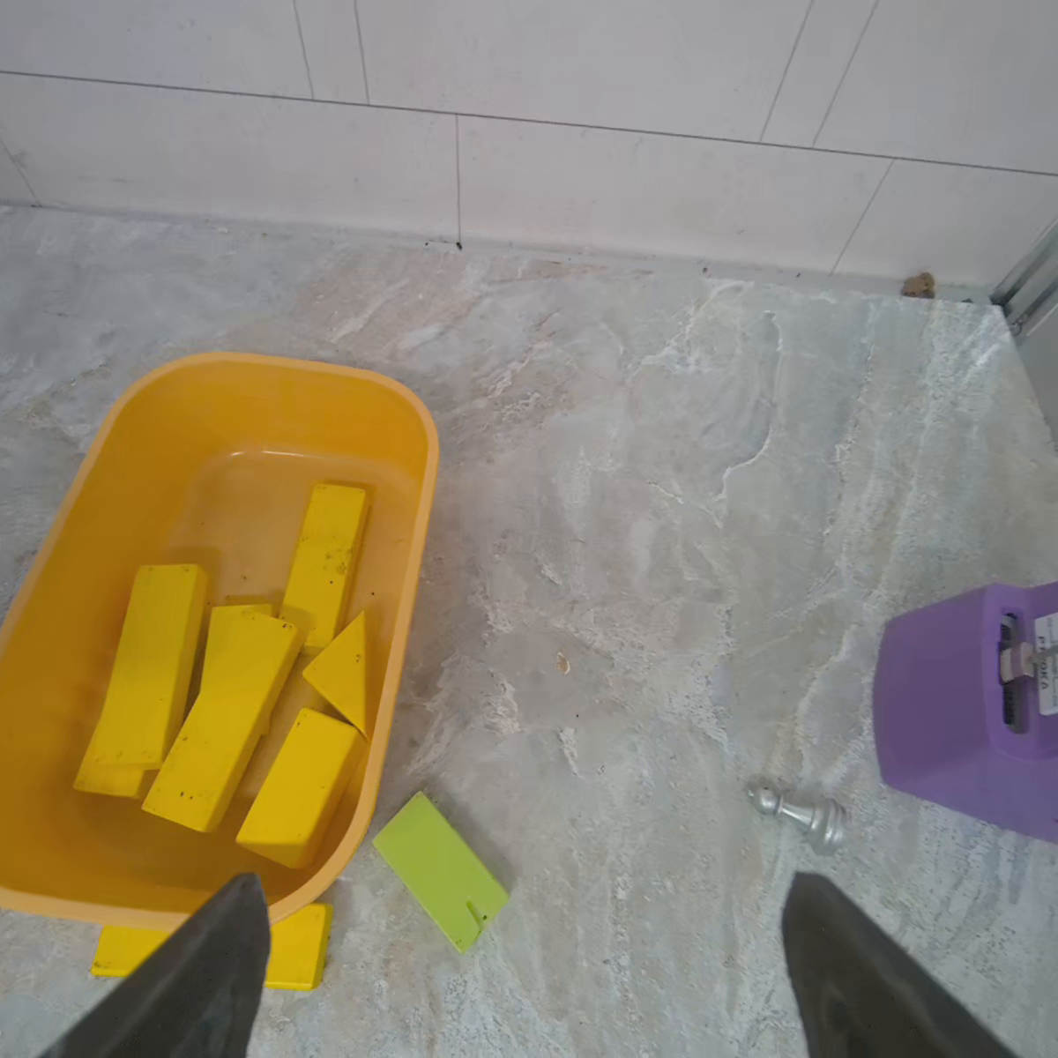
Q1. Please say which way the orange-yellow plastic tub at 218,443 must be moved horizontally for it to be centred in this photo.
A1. right

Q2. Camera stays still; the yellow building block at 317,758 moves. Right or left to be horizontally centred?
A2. right

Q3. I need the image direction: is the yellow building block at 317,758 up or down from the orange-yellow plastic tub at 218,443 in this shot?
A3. down

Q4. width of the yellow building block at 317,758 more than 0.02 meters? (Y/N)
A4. Y

